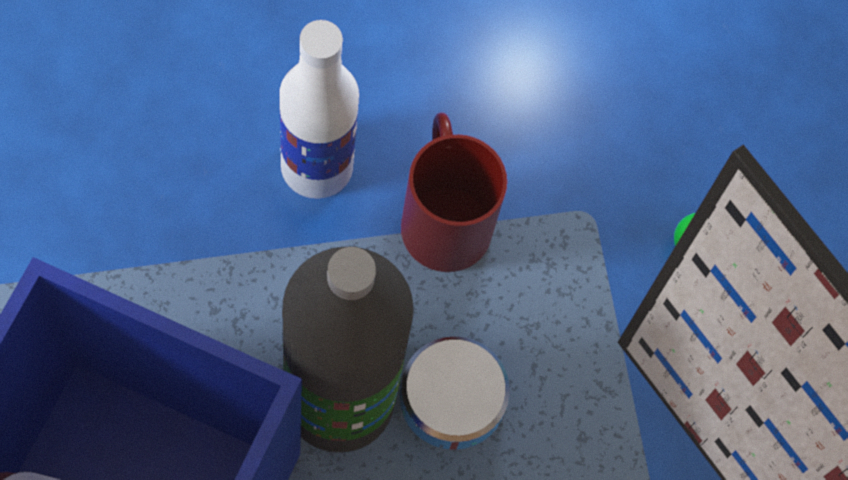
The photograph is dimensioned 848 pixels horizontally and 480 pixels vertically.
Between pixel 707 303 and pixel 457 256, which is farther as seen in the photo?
pixel 457 256

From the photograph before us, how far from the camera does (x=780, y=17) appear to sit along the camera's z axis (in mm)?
1519

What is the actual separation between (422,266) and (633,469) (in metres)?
0.236

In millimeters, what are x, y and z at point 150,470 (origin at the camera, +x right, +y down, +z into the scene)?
(-212, 179, 1338)

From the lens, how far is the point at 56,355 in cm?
129.1

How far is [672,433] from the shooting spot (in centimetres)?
138.1

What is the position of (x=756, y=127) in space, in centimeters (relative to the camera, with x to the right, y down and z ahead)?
(28.5, -9.6, 148.1)

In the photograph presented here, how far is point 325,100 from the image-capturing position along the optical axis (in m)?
1.276

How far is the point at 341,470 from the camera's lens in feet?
4.434

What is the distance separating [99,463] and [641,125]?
53.2 cm

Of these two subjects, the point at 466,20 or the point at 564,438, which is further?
the point at 466,20

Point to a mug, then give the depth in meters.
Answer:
(455, 195), 1.434 meters

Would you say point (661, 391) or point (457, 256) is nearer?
point (661, 391)

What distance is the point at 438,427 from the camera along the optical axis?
1333 millimetres

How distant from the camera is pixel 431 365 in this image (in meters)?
1.350

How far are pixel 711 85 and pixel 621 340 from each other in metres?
0.306

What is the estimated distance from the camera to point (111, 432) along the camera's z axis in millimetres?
1346

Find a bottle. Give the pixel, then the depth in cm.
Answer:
[346, 344], 112.2 cm

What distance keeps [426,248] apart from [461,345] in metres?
0.083
